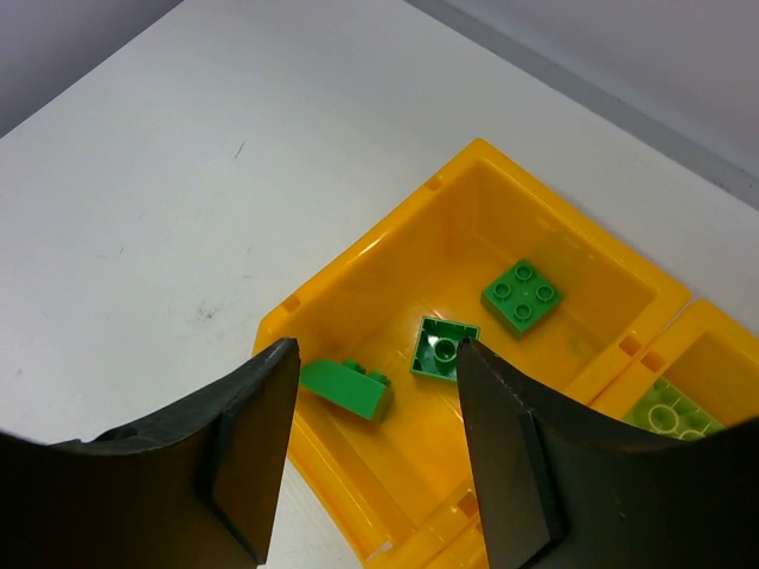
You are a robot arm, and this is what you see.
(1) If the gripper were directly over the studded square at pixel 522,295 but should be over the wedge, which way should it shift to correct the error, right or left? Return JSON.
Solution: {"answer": "left"}
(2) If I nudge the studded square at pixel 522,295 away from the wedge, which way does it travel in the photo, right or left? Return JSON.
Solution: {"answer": "right"}
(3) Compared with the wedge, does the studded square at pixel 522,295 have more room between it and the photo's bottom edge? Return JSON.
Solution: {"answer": "yes"}
